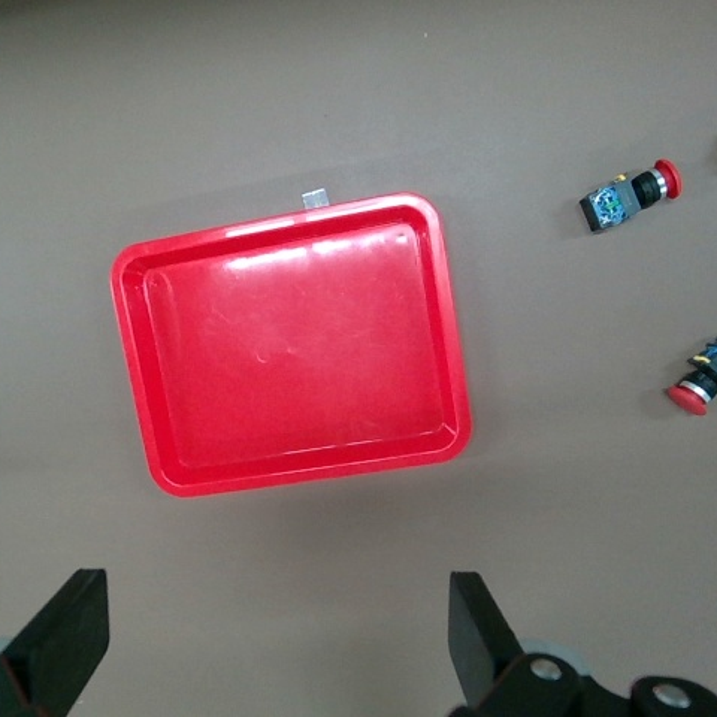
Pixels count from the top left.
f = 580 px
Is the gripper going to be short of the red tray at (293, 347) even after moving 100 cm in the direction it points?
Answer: nope
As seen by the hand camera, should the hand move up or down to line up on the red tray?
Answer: up
